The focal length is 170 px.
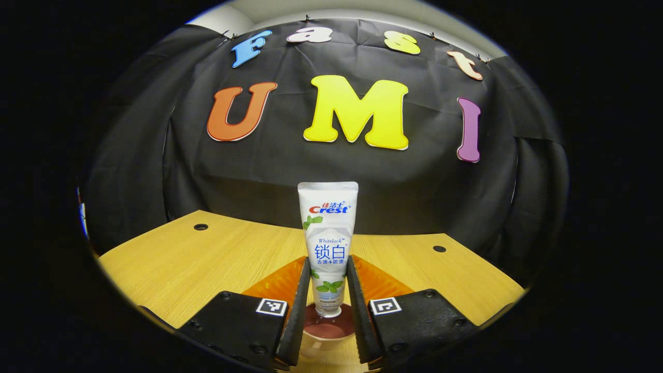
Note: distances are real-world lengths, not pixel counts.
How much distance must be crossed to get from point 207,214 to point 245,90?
1.862 feet

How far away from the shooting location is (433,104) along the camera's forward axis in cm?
45.4

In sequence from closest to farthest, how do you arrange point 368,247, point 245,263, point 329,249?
point 329,249 → point 245,263 → point 368,247

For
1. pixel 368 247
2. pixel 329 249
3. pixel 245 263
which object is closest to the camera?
pixel 329 249

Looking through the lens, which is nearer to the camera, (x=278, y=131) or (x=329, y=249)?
(x=329, y=249)

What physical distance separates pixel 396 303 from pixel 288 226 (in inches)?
20.61

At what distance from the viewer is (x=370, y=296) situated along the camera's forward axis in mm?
77

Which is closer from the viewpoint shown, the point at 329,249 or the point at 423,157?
the point at 329,249

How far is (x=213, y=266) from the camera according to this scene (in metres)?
0.255

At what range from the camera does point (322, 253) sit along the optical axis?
0.114 meters

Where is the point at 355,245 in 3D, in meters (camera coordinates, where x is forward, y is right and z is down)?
(0.462, 0.077, 0.184)

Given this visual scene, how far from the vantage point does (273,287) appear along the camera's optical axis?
0.279ft

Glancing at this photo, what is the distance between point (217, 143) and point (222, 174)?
137 mm

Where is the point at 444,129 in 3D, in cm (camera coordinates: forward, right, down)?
(46.2, 42.4, -25.6)

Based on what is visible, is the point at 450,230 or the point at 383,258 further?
the point at 450,230

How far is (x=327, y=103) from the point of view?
471 mm

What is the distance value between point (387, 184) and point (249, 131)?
19.96 inches

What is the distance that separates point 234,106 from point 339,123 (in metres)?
0.411

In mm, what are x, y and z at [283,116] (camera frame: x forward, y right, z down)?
(482, -153, -281)

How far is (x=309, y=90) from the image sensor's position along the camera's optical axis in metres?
0.467

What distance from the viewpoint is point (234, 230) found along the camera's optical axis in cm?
44.5

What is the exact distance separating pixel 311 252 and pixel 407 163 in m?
0.492

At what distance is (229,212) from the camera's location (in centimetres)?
53.8
